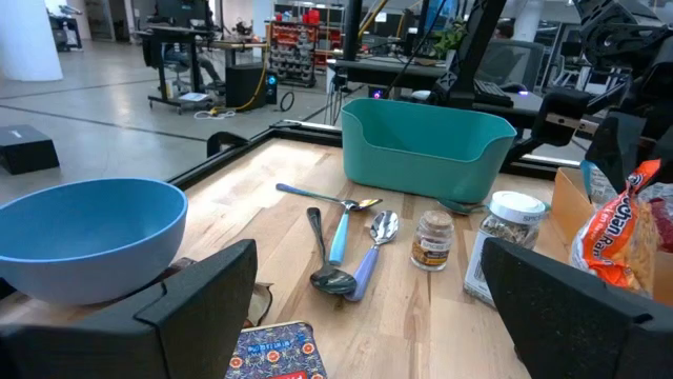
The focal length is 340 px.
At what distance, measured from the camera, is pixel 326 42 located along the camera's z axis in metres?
4.656

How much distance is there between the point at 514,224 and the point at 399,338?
5.48 inches

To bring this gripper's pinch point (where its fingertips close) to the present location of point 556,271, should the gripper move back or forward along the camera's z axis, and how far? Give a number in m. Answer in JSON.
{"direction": "back", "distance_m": 0.030}

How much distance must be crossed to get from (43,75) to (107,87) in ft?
2.460

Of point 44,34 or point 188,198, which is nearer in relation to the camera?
point 188,198

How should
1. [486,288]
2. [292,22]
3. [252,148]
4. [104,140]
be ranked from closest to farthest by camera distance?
[486,288]
[252,148]
[104,140]
[292,22]

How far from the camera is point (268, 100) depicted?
461.6 cm

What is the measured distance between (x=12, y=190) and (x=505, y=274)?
315.2 cm

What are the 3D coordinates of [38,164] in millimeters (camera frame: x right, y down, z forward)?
(-2378, -225, 2661)

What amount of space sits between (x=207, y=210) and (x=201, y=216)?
0.018 metres

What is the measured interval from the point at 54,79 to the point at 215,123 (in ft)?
9.237

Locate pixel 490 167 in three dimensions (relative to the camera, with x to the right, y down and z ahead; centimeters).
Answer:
(21.4, -3.6, 48.2)

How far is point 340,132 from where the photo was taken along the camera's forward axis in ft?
2.697

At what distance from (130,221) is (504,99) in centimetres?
115.1

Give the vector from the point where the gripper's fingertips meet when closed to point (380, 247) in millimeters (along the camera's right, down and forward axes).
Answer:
(38, 46, 299)

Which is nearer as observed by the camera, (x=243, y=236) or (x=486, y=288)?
(x=486, y=288)

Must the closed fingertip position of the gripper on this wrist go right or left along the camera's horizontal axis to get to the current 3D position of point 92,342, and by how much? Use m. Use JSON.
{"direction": "left", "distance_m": 0.044}

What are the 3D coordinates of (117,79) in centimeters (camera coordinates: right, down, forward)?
(-346.5, -177.2, 525.7)

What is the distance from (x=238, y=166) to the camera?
61.0 centimetres

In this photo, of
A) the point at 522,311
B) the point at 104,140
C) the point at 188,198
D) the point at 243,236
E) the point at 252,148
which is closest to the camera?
the point at 522,311

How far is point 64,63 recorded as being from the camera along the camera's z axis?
546.4 centimetres

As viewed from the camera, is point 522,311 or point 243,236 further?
point 243,236

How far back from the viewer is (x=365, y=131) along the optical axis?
0.683 metres

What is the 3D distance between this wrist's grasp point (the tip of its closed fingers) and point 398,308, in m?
0.229

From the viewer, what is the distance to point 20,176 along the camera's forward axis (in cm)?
248.6

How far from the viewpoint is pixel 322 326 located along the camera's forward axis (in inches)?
11.37

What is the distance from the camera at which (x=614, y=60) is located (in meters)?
0.383
